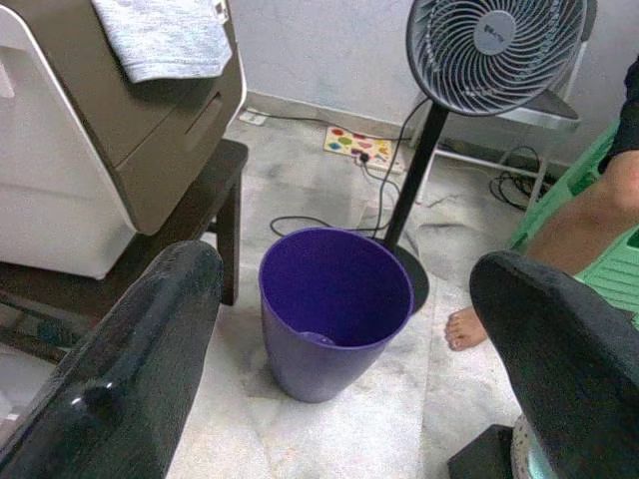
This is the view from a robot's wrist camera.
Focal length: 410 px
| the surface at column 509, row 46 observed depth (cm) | 59.9 |
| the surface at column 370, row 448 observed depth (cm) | 79.0 |
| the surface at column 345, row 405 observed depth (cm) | 84.2 |
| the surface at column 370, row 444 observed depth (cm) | 79.6 |
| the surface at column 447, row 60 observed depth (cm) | 63.0 |
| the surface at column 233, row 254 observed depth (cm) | 84.4 |
